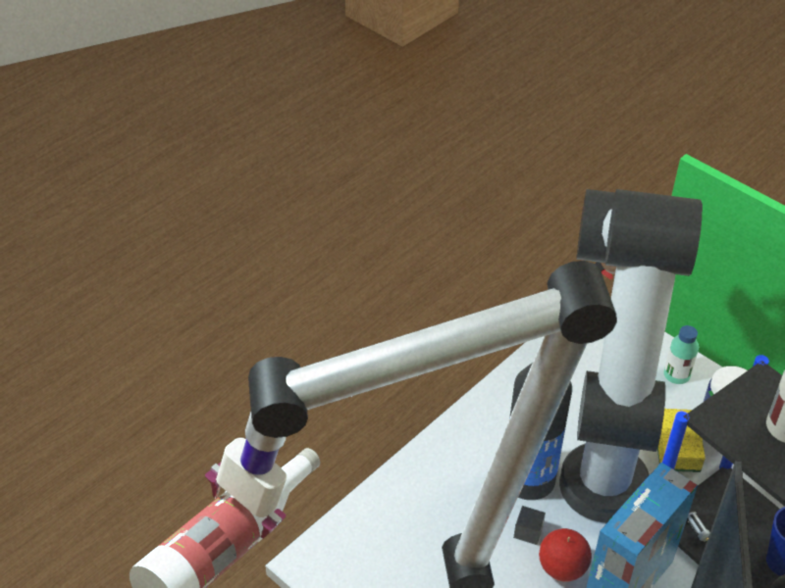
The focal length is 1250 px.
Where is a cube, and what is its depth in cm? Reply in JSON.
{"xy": [529, 524], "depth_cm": 193.4}
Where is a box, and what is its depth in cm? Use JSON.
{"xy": [643, 532], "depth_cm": 173.1}
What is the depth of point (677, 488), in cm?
178.4
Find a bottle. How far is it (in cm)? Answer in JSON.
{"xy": [682, 356], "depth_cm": 213.7}
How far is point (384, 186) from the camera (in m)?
3.478
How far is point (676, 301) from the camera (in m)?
2.616
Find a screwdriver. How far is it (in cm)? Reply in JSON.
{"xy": [698, 526], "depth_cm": 194.7}
